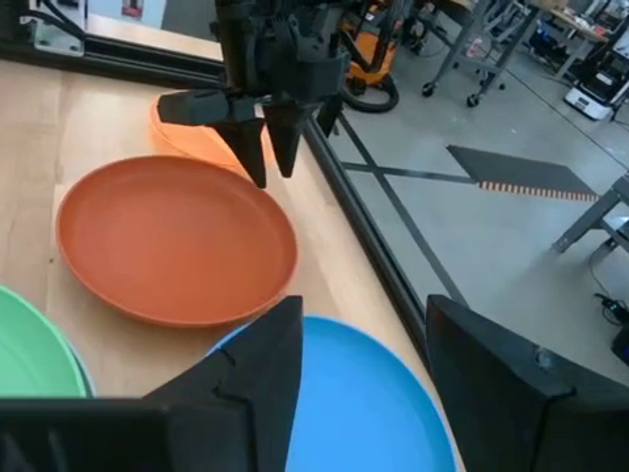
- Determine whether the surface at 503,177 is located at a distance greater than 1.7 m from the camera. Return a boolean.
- True
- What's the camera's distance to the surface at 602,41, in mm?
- Roughly 4554 mm
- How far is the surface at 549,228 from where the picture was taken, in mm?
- Roughly 2471 mm
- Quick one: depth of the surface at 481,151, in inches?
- Roughly 114.7 in
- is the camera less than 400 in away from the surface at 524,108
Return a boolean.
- True
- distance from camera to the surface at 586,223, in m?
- Roughly 2.241 m
